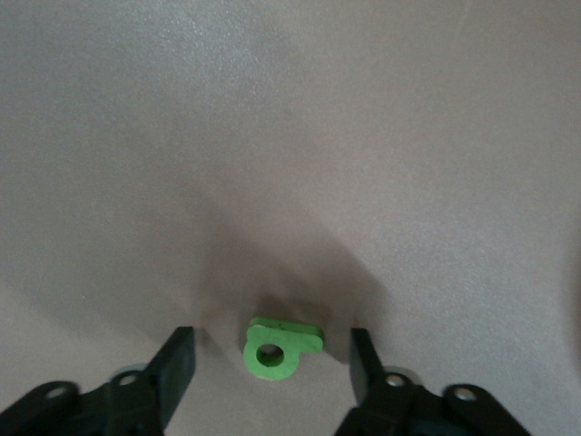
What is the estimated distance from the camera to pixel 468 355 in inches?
6.01

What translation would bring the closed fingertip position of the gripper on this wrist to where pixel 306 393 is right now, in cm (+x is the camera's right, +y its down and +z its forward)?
(1.6, 1.5, -0.7)

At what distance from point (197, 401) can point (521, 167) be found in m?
0.172

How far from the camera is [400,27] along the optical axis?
0.439ft

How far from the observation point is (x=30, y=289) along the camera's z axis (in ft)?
0.505

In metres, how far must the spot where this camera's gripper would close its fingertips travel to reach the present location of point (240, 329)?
0.023

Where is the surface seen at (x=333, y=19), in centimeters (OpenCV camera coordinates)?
(1.5, -7.8, 13.4)

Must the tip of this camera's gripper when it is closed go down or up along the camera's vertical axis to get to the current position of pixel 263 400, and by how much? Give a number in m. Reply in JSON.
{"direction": "down", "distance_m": 0.018}

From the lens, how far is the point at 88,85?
141 millimetres

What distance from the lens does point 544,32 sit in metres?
0.132

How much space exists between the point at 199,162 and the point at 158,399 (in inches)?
3.45

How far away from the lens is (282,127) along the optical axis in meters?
0.141

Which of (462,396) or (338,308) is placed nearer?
(462,396)

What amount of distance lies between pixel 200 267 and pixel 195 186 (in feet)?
0.113

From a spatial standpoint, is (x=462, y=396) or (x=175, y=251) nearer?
(x=462, y=396)

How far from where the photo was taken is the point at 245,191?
14.5cm

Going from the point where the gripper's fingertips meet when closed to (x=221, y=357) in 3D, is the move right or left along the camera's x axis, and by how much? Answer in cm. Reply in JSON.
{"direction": "left", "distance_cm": 2.1}

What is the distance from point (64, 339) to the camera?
0.157 m

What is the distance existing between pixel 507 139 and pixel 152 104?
14.2 centimetres

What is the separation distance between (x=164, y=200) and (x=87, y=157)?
0.036 meters

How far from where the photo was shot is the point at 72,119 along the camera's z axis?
0.143 meters

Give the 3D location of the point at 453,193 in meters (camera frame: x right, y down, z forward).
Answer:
(0.065, -0.011, 0.142)

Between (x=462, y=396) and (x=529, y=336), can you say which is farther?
(x=529, y=336)

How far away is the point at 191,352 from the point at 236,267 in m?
0.042

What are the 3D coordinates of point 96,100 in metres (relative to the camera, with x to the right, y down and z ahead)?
(-0.080, -0.049, 0.141)
